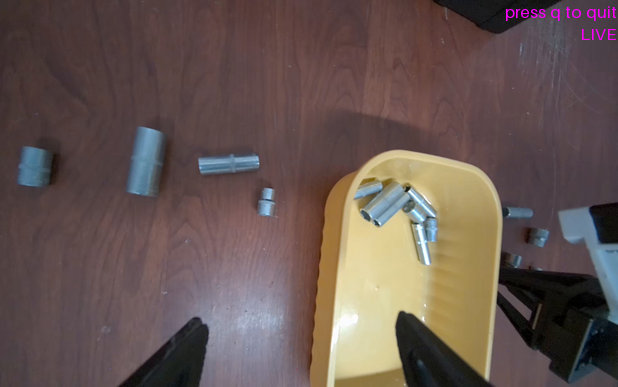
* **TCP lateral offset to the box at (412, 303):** right: 0.12 meters
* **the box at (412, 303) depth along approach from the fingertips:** 0.11 meters
